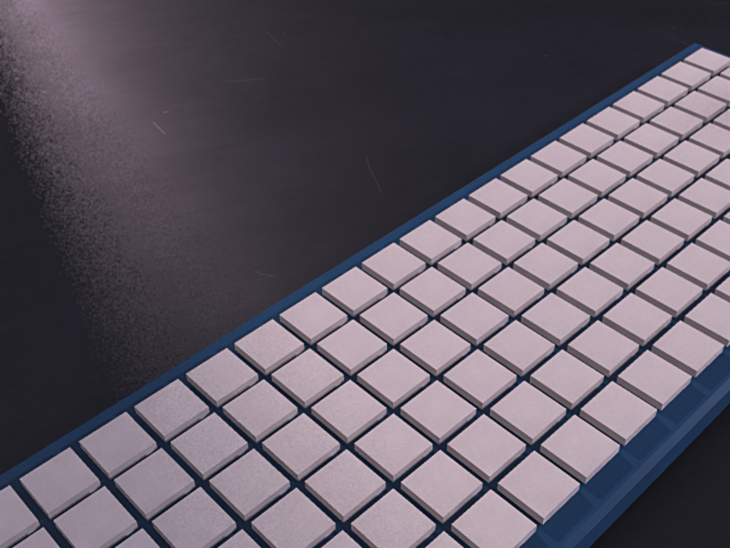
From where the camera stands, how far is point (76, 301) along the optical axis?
13.41 inches

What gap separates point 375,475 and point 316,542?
2.6 cm

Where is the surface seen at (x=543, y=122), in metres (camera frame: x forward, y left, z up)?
(0.427, -0.083, 0.070)

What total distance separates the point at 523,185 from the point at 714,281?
0.081 metres

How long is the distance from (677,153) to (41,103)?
0.971ft

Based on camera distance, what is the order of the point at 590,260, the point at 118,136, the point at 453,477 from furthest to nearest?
the point at 118,136, the point at 590,260, the point at 453,477

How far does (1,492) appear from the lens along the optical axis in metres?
0.257

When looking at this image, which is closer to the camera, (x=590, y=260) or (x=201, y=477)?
(x=201, y=477)

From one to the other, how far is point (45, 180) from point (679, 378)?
272 millimetres

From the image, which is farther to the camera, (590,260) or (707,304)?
(590,260)

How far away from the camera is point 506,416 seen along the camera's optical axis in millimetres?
273

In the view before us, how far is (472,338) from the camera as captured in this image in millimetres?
299

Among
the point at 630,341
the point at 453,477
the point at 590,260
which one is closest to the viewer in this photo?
the point at 453,477

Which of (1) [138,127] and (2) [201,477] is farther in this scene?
(1) [138,127]

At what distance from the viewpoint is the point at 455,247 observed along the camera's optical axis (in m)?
0.337

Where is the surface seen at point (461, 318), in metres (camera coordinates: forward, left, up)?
(0.305, -0.032, -0.015)

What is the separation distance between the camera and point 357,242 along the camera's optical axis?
0.363m

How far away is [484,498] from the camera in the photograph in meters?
0.252

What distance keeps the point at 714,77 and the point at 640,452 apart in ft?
0.737

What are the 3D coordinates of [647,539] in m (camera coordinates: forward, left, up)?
(0.261, -0.080, -0.075)

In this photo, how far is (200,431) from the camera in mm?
272

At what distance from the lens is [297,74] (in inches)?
18.32
